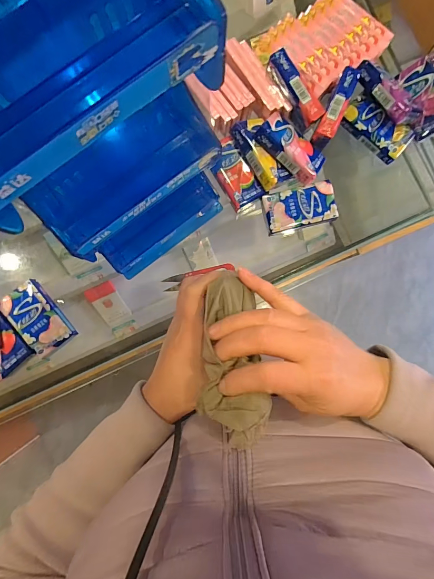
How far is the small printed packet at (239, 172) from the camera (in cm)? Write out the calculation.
Edge pixels: (222, 139), (260, 199)
Physical span ≈ 9.3 cm
Span in the image = sqrt((260 - 222)^2 + (199 - 139)^2) = 71 px
Focal length ≈ 320 px
Depth = focal length * physical span / span in the image = 320 * 9.3 / 71 = 41.9 cm
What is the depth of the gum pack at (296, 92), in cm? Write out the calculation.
Edge pixels: (272, 53), (317, 120)
Physical span ≈ 10.2 cm
Span in the image = sqrt((317 - 272)^2 + (120 - 53)^2) = 81 px
Depth = focal length * physical span / span in the image = 320 * 10.2 / 81 = 40.3 cm
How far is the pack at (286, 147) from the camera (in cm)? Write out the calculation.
Edge pixels: (261, 124), (316, 177)
Physical span ≈ 9.7 cm
Span in the image = sqrt((316 - 261)^2 + (177 - 124)^2) = 76 px
Depth = focal length * physical span / span in the image = 320 * 9.7 / 76 = 40.8 cm
